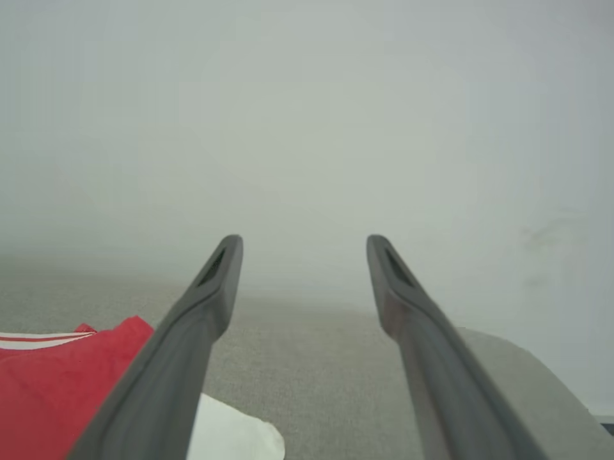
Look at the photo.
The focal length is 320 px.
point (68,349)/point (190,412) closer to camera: Point (190,412).
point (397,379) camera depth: 323mm.
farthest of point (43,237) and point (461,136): Point (43,237).
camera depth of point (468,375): 61mm.
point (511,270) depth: 572mm.
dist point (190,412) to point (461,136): 546mm.
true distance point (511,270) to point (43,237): 893mm.
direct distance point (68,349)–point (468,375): 312mm.
